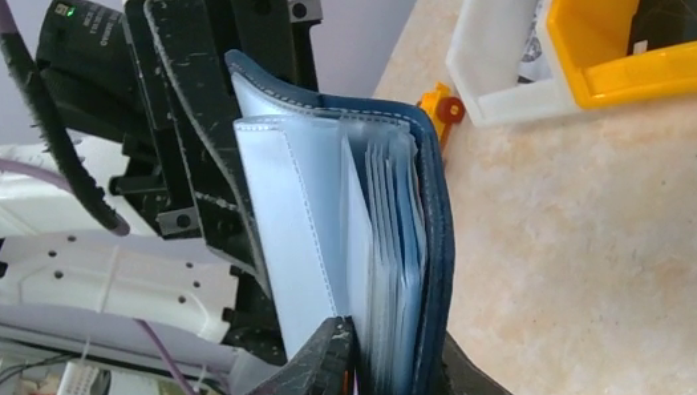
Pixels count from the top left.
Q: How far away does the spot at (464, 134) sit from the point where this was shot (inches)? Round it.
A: around 23 inches
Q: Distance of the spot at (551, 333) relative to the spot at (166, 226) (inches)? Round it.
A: around 11 inches
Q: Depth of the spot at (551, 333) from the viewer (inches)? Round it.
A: around 15 inches
